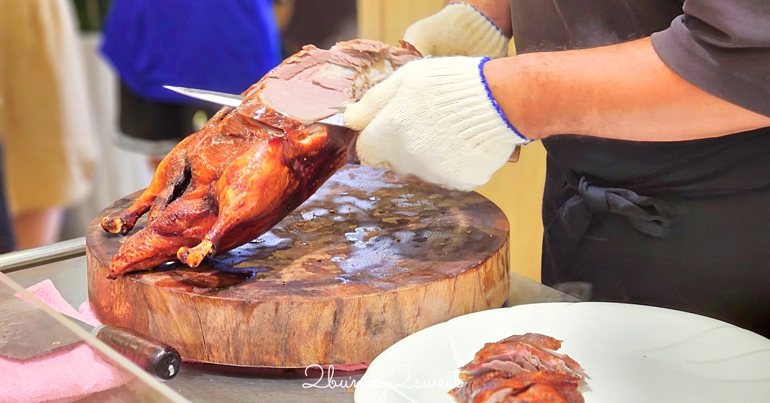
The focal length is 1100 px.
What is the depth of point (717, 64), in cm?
82.2
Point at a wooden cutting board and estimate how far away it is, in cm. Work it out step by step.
Position in the image: (320, 276)
Edge pixels: (99, 314), (505, 242)
Size in pixels = sqrt((505 - 99)**2 + (314 - 242)**2) = 412 px
Real size ~ 35.0 cm
Depth = focal length * real size / size in pixels = 1100 * 35.0 / 412 = 93.4 cm
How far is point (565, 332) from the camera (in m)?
0.89
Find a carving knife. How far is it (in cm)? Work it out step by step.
Position in the image: (237, 101)
Edge pixels: (163, 85), (517, 156)
Size in pixels = sqrt((517 - 163)**2 + (156 - 85)**2) = 361 px
Real size ~ 33.9 cm
Depth = focal length * real size / size in pixels = 1100 * 33.9 / 361 = 103.3 cm
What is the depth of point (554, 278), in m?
1.12
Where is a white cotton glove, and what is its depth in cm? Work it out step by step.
Position in the image: (434, 122)
Edge pixels: (345, 110), (528, 139)
Size in pixels = sqrt((528 - 345)**2 + (139 - 110)**2) = 185 px
Real size ~ 15.8 cm
Depth = focal length * real size / size in pixels = 1100 * 15.8 / 185 = 93.9 cm
